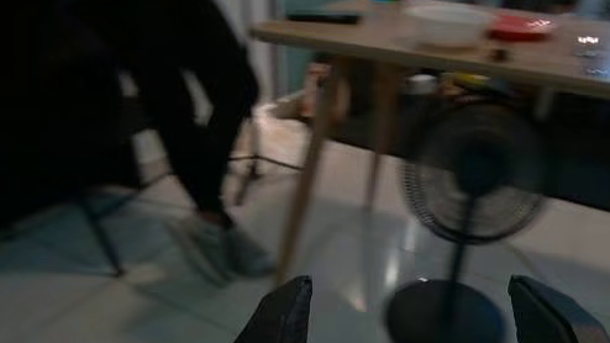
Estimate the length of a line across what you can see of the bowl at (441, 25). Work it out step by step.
True size ~ 12.1 cm
Endpoints: (415, 25), (488, 25)
Size in the image = 488 - 415 = 73 px
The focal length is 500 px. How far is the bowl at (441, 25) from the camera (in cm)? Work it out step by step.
Depth = focal length * true size / size in the image = 500 * 12.1 / 73 = 82.9 cm
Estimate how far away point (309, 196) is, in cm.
110.0
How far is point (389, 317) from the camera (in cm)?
122.7
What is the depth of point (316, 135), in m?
1.016
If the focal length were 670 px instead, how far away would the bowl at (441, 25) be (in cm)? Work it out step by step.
Depth = focal length * true size / size in the image = 670 * 12.1 / 73 = 111.1 cm
